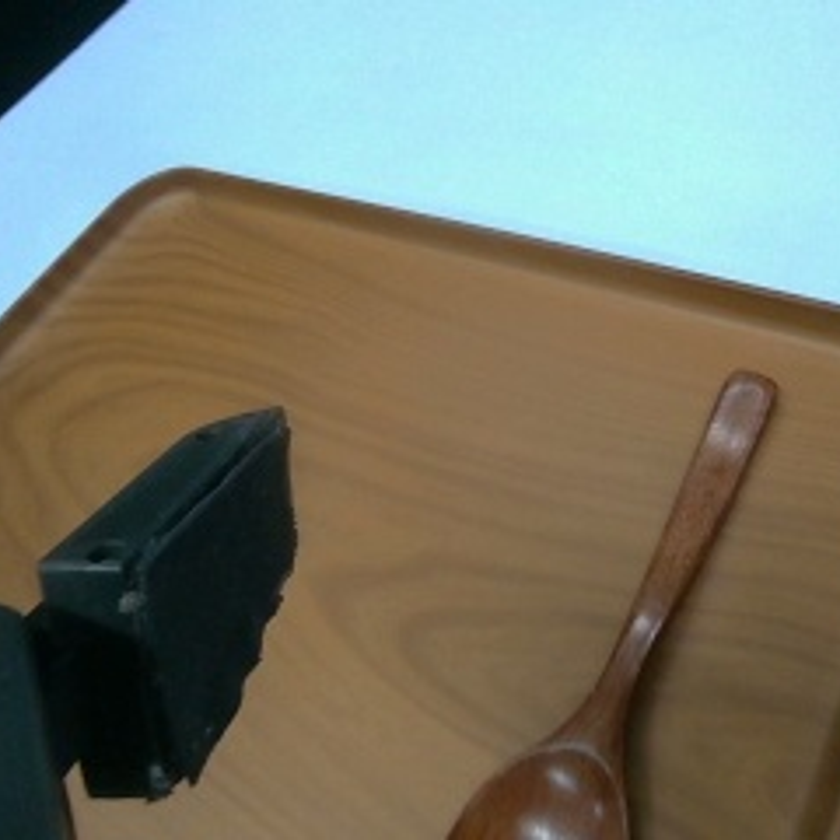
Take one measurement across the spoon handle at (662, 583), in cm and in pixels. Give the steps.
Actual size ≈ 11.7 cm
Edge pixels: (591, 735), (761, 374)
Size in the image = √((761 - 591)² + (735 - 374)²) = 399 px
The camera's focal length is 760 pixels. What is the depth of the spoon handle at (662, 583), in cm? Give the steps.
Depth = focal length × actual size / size in the image = 760 × 11.7 / 399 = 22.3 cm
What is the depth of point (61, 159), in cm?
44.5
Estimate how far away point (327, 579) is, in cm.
23.9
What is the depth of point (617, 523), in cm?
22.2
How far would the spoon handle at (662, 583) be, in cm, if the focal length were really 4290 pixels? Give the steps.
Depth = focal length × actual size / size in the image = 4290 × 11.7 / 399 = 125.8 cm
